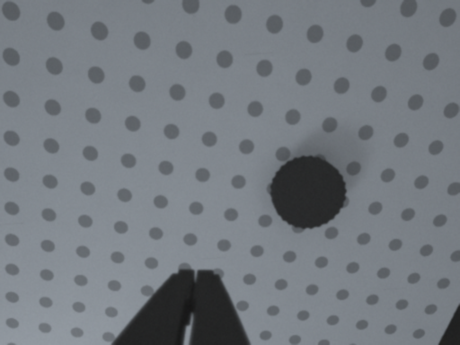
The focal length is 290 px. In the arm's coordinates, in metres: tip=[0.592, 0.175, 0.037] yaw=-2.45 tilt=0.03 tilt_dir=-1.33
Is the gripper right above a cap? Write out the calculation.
Cap: at (307, 192)
Spot straight below the gripper: (209, 186)
Gap right in the image ≈ 0.068 m
Gap up in the image ≈ 0.001 m
Image right, in the arm's axes = (cos(yaw), sin(yaw)) = (cos(-2.45), sin(-2.45)) = (-0.770, -0.638)
Image up, in the arm's axes = (-sin(yaw), cos(yaw)) = (0.638, -0.770)
Move = gap right * image right + gap up * image up = 0.068 * (-0.770, -0.638) + 0.001 * (0.638, -0.770) = (-0.052, -0.044) m
New position = tip + move = (0.592, 0.175) + (-0.052, -0.044) = (0.540, 0.131) m
Length of the move = sqrt((-0.052)^2 + (-0.044)^2) = 0.068 m
Lined up (within 0.02 m)? 0.068 >= 0.02, so no
